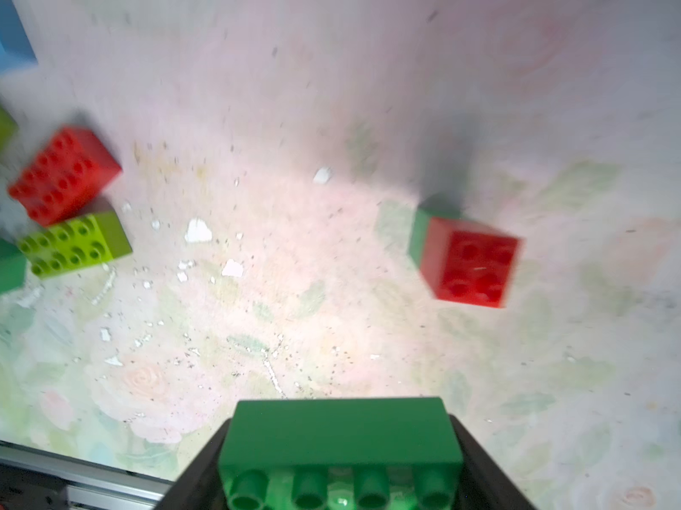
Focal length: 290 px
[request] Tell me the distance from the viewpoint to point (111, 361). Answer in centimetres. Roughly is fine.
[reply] 24 centimetres.
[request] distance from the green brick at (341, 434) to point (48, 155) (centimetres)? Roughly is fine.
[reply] 23 centimetres.
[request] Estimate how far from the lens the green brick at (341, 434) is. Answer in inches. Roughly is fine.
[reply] 3 inches.
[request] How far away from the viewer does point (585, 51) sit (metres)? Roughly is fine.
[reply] 0.17 metres.
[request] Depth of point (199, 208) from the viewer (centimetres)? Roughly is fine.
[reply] 20 centimetres.
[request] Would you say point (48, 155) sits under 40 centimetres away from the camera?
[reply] Yep.
